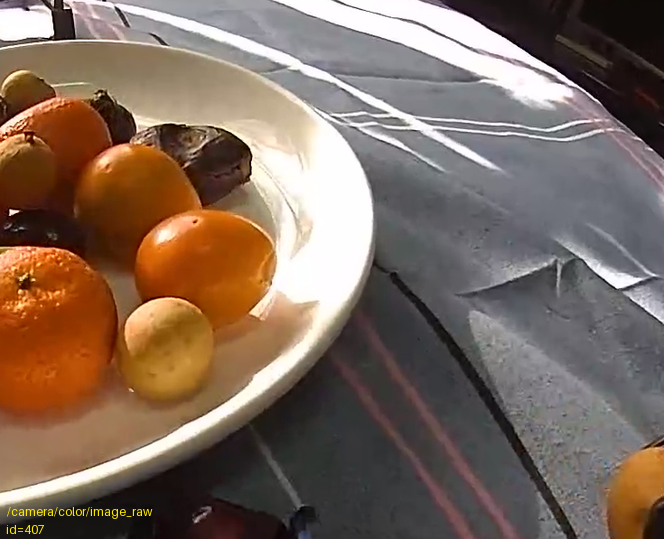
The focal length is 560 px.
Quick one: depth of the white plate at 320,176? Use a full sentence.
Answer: The z-distance from the camera to the white plate at 320,176 is 20.7 centimeters.
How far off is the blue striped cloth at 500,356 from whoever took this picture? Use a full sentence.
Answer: From the lens, the blue striped cloth at 500,356 is about 17.5 centimeters away.
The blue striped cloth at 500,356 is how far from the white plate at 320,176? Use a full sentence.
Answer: The distance from the white plate at 320,176 to the blue striped cloth at 500,356 is 9.1 centimeters.
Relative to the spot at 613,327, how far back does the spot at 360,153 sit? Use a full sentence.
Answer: The additional distance from the camera to the spot at 360,153, beyond the spot at 613,327, is 4.2 centimeters.
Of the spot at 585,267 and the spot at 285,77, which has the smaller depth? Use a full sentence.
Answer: Comparing how far the spot at 585,267 and the spot at 285,77 are from the camera, the nearer is the spot at 585,267.
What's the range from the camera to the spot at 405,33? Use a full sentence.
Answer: The camera's distance to the spot at 405,33 comes out to 49.9 centimeters.
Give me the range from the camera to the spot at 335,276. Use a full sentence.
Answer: The camera sees the spot at 335,276 at a depth of 15.7 centimeters.
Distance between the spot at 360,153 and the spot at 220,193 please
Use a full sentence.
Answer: Between the spot at 360,153 and the spot at 220,193, the distance is 8.1 centimeters.
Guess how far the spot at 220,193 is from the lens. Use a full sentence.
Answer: Along the camera's viewing axis, the spot at 220,193 is 20.2 centimeters out.
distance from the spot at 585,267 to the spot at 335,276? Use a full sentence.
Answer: distance from the spot at 585,267 to the spot at 335,276 is roughly 13.1 centimeters
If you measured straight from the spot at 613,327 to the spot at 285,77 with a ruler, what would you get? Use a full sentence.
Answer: The actual distance between the spot at 613,327 and the spot at 285,77 is close to 25.0 centimeters.
